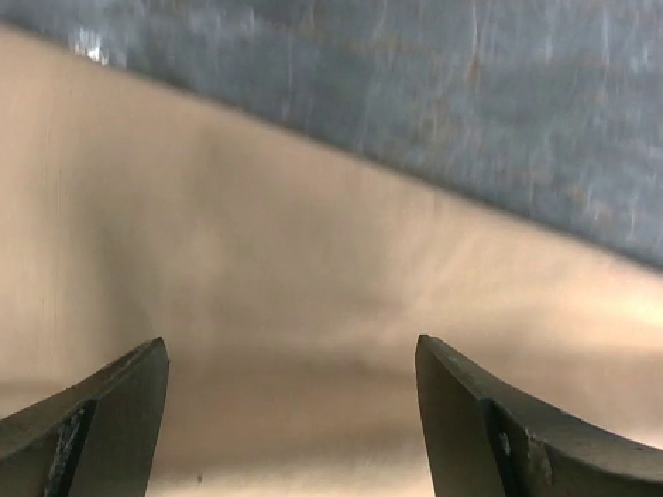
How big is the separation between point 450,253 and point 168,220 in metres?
0.08

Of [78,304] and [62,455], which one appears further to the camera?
[78,304]

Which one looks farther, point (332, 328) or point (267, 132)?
point (332, 328)

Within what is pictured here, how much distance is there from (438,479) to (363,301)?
0.06 m

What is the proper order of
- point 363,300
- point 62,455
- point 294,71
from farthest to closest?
point 363,300
point 294,71
point 62,455

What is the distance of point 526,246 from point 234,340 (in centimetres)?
9.4

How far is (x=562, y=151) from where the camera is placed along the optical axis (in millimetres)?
169

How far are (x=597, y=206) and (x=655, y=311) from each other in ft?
0.16

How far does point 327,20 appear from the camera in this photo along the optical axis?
0.464ft

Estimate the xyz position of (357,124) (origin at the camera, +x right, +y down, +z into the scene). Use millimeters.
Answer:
(7, -33, 151)

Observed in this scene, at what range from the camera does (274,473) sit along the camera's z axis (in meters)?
0.17

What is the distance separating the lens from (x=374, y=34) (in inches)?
5.73

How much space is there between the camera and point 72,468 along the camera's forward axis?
8.2cm

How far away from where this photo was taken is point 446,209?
16.5 centimetres

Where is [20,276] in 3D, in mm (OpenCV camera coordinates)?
(-82, 7, 139)

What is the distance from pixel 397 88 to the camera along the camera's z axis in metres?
0.15

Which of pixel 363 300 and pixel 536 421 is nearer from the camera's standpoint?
pixel 536 421

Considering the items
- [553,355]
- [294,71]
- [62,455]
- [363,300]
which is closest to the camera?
[62,455]

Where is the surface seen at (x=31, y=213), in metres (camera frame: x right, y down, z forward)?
(-0.076, -0.009, 0.136)

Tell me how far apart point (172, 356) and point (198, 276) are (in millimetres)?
26

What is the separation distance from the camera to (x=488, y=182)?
16.6 centimetres

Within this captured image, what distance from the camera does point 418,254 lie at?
0.549 feet

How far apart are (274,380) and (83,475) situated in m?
0.09
